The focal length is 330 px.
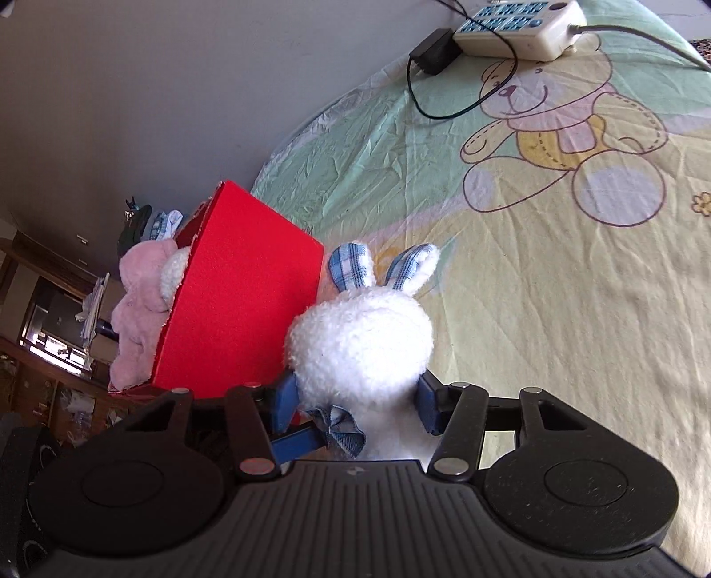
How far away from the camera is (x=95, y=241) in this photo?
4.505ft

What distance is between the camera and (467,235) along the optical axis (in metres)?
0.22

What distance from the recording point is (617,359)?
12.0 centimetres

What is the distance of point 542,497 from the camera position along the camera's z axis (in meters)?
0.04

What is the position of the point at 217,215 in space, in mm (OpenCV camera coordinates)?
(-115, -60, 253)

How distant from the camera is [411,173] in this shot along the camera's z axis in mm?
295

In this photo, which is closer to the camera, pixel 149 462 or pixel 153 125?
pixel 149 462

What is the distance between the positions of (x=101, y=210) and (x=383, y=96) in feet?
4.17

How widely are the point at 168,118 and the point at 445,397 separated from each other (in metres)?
0.81

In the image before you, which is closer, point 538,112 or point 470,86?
point 538,112

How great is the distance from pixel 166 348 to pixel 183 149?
704mm

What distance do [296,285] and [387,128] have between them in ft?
0.74

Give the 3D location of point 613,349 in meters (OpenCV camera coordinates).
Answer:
(0.124, 0.029, 0.123)

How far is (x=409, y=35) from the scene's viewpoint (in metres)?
0.38

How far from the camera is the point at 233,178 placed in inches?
30.33

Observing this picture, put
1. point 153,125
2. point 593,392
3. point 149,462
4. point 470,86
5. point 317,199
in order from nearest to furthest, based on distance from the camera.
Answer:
point 149,462, point 593,392, point 470,86, point 317,199, point 153,125

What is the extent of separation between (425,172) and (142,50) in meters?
0.63

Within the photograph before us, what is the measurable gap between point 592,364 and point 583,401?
19mm

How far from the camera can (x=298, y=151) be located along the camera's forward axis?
1.821ft

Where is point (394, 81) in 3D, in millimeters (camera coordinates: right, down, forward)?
(54, -299, 410)

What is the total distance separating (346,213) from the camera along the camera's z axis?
34.5 centimetres

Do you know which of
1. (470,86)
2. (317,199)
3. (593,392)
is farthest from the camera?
(317,199)

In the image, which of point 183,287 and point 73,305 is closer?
point 183,287
